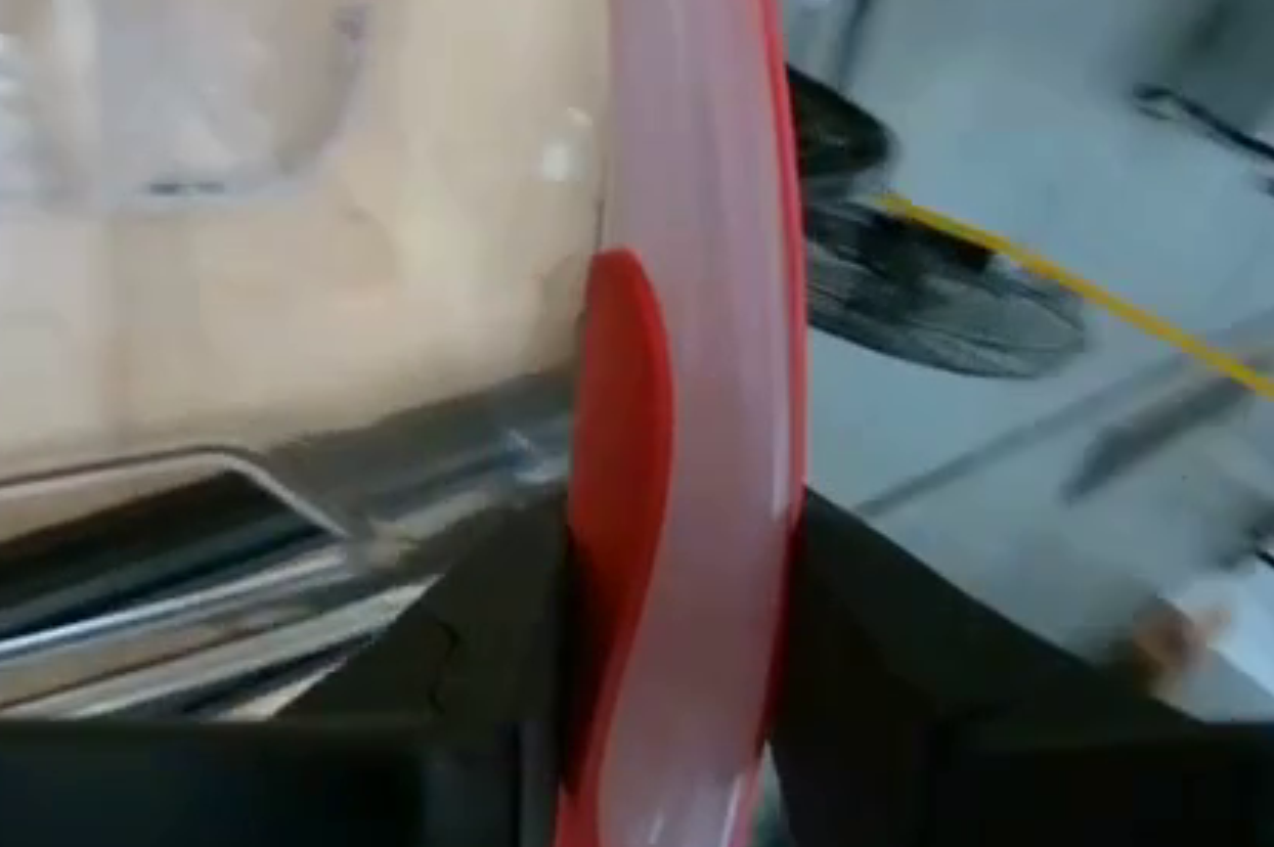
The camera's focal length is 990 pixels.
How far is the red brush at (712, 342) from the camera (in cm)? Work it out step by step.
Physical span ≈ 1.9 cm
Edge pixels: (585, 338), (806, 346)
Span in pixels = √((806 − 585)² + (346 − 338)²) = 221 px
Distance = focal length × physical span / span in pixels = 990 × 1.9 / 221 = 8.5 cm
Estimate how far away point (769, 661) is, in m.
0.085
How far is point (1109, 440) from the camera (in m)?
3.598
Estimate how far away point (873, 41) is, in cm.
166.3
